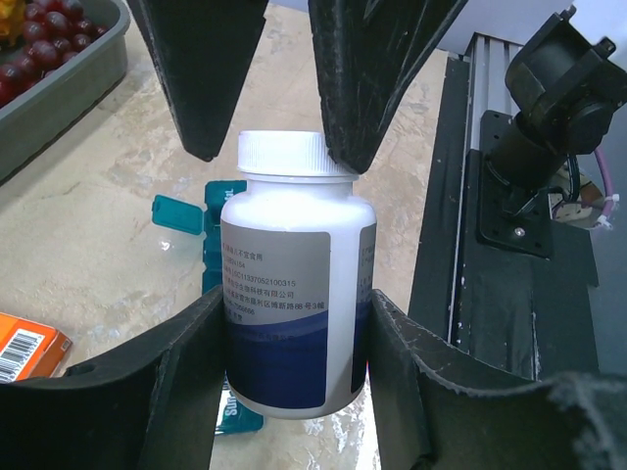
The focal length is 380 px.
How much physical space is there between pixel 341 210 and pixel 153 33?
90mm

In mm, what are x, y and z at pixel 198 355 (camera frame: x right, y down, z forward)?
(-34, 33, 105)

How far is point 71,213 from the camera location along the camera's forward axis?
32.1 centimetres

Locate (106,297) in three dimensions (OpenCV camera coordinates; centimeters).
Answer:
(-16.1, 4.5, 28.5)

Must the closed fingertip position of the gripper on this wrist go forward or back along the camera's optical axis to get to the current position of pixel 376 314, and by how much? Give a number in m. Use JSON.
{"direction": "back", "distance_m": 0.028}

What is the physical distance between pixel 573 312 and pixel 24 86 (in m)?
0.52

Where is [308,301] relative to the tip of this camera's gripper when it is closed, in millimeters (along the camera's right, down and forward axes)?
(5, -7, -41)

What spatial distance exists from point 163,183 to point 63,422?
33.0 cm

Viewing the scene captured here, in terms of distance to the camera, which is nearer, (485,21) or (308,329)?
(308,329)

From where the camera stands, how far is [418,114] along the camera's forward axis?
1.506 ft

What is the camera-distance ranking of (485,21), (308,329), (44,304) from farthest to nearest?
(485,21)
(44,304)
(308,329)

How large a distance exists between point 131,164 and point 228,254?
11.74 inches

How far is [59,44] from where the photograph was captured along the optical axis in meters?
0.36

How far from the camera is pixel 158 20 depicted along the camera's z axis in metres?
0.12

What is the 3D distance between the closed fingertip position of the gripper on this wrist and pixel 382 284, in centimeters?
18.5

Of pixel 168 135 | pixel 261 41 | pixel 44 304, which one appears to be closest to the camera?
pixel 44 304

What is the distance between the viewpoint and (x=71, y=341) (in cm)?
26.3

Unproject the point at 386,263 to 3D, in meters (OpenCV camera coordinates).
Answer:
(0.058, 0.023, 0.334)

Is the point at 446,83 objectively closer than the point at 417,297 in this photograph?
No

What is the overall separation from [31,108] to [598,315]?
0.51 m

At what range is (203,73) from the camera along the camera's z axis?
14.5cm

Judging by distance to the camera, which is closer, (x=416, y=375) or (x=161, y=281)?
(x=416, y=375)

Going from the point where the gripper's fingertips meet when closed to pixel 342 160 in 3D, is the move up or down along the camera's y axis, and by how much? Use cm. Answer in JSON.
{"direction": "up", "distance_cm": 4.5}

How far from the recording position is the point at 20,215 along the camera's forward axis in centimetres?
31.4

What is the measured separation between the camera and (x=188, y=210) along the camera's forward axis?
0.30 metres

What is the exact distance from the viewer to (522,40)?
0.57 m

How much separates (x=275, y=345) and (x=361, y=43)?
82mm
